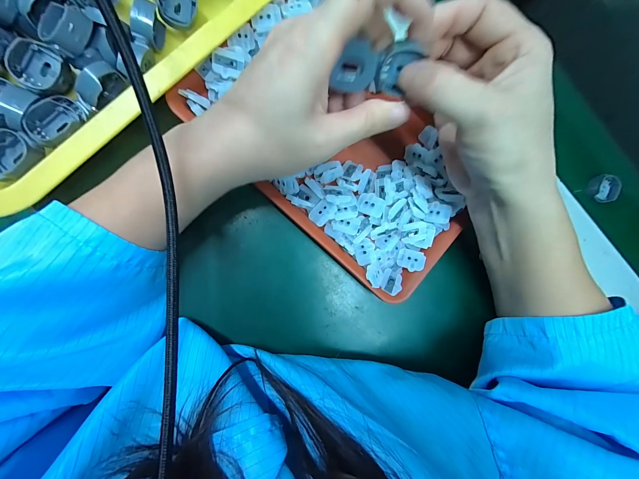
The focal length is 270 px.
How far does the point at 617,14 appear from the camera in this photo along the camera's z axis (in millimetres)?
613

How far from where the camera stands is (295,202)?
0.20 m

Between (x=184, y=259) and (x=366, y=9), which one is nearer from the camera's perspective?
(x=366, y=9)

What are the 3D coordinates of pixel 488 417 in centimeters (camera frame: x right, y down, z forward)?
(11.1, 11.7, 17.9)

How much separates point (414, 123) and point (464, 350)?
0.688ft

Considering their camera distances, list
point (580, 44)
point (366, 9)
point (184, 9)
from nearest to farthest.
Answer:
point (366, 9) < point (184, 9) < point (580, 44)

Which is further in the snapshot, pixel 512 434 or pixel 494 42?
pixel 512 434

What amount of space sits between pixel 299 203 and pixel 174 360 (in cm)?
12.6

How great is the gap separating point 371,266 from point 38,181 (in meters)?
0.22

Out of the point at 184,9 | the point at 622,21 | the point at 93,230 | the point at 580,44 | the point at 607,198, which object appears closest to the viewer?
the point at 93,230

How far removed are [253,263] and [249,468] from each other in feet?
0.45

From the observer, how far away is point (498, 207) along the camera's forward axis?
17.1 centimetres

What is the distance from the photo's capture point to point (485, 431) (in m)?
0.17

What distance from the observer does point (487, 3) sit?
0.14 m

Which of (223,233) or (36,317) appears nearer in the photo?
(36,317)

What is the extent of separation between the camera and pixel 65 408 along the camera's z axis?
0.15 meters

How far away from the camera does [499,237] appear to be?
186mm

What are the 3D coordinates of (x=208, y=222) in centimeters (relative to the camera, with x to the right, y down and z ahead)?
(-8.7, -1.3, 21.3)

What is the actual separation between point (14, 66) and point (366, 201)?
241mm

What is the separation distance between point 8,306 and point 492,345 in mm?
317

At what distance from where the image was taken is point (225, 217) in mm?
219

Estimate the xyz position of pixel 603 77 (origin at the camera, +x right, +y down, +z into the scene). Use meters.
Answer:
(0.709, -0.404, 0.676)

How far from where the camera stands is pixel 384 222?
216mm
